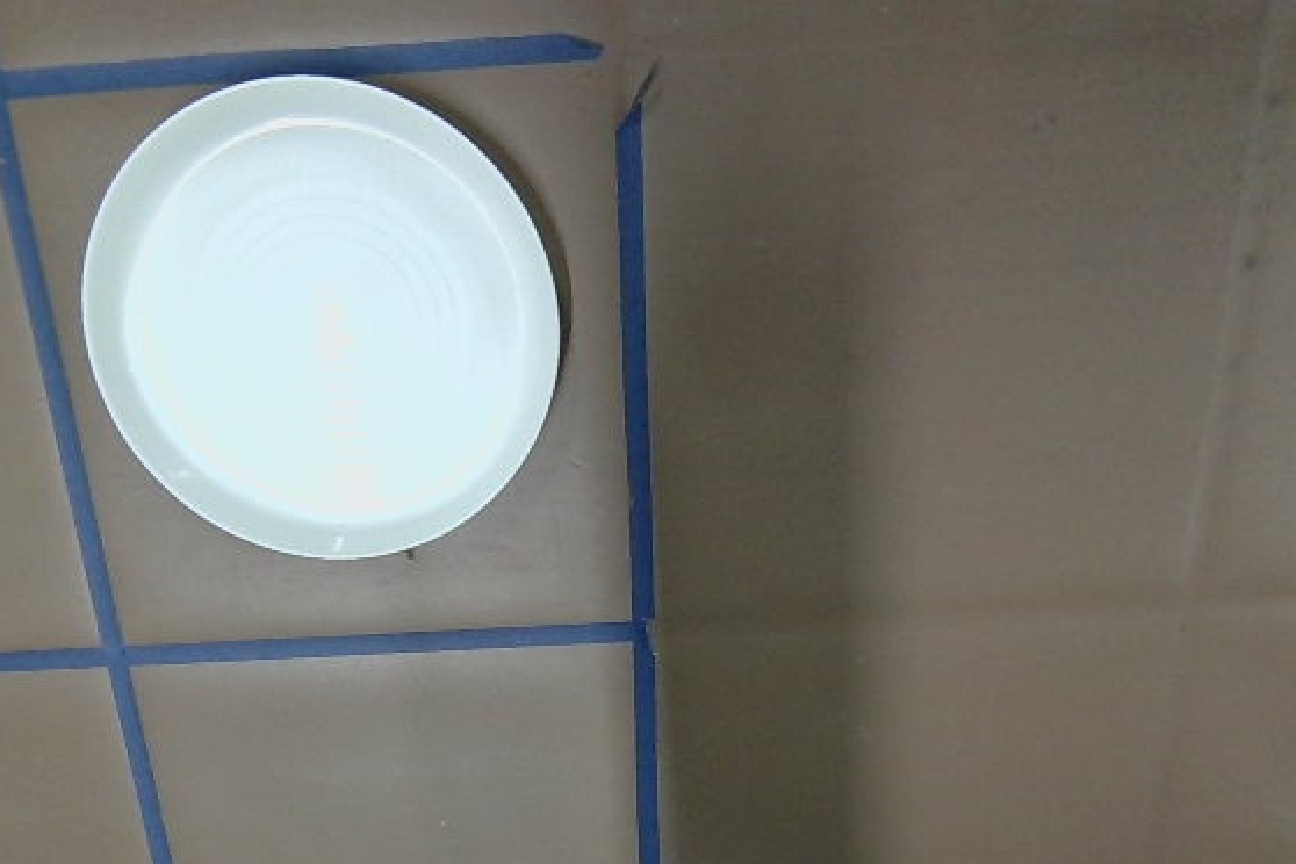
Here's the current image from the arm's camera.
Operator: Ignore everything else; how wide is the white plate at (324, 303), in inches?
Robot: ~7.3 inches
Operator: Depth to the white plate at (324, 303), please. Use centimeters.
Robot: ~42.6 centimeters
